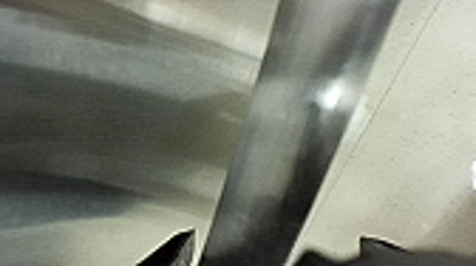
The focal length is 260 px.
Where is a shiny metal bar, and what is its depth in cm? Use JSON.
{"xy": [330, 29], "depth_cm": 8.3}
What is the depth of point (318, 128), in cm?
8.9
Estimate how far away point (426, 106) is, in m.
0.68
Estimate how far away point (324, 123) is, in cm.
8.9
